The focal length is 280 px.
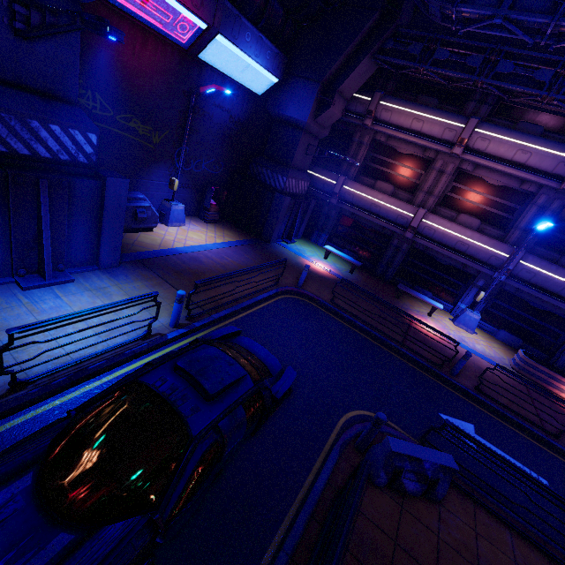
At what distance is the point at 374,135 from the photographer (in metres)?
16.9

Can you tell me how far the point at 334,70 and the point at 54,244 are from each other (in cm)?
1389

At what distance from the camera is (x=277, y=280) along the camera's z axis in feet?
38.7

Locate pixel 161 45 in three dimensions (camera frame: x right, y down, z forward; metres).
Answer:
(-4.43, -8.65, 10.30)

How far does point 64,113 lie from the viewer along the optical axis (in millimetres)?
6582

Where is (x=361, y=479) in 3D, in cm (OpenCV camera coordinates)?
(116, 289, 414)

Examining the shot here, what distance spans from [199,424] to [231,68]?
14.6 meters

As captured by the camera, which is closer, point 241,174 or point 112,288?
point 112,288

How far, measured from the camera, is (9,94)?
5.77 metres

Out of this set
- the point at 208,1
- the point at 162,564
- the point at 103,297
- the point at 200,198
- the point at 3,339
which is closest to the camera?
the point at 162,564

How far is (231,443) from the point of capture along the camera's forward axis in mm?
4066

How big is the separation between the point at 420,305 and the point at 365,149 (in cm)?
993

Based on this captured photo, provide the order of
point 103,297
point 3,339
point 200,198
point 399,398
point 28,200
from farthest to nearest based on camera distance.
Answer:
1. point 200,198
2. point 399,398
3. point 103,297
4. point 28,200
5. point 3,339

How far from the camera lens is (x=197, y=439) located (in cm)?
363

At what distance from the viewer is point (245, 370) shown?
193 inches

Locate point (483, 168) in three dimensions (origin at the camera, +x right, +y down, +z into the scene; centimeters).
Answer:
(1050, -598, 1477)

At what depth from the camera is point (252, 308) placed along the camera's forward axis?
9977 mm

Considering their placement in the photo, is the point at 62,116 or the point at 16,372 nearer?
the point at 16,372

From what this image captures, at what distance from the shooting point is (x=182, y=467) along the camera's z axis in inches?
135

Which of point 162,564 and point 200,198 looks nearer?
point 162,564

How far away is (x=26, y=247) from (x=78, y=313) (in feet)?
10.8

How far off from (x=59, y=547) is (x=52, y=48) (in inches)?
342

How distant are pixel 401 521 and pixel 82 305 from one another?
27.0ft
